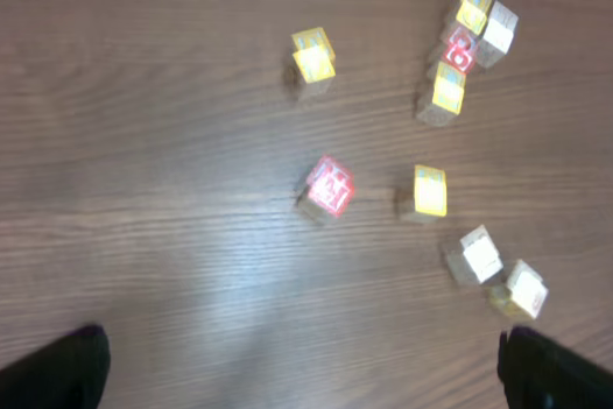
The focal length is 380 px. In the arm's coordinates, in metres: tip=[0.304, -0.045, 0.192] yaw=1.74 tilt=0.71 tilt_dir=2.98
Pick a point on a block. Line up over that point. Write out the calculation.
Block: at (421, 204)
Going straight down, the gripper lands at: (227, 308)
Error right in the image ~ 0.152 m
Error up in the image ~ 0.084 m
Image right, in the arm's axes = (cos(yaw), sin(yaw)) = (cos(1.74), sin(1.74)) = (-0.168, 0.986)
Image up, in the arm's axes = (-sin(yaw), cos(yaw)) = (-0.986, -0.168)
Move = error right * image right + error up * image up = 0.152 * (-0.168, 0.986) + 0.084 * (-0.986, -0.168) = (-0.108, 0.136) m
Target = tip + move = (0.304, -0.045) + (-0.108, 0.136) = (0.196, 0.091) m
Length of the move = sqrt((-0.108)**2 + 0.136**2) = 0.174 m
Lined up before the move (within 0.02 m)? 0.174 >= 0.02, so no
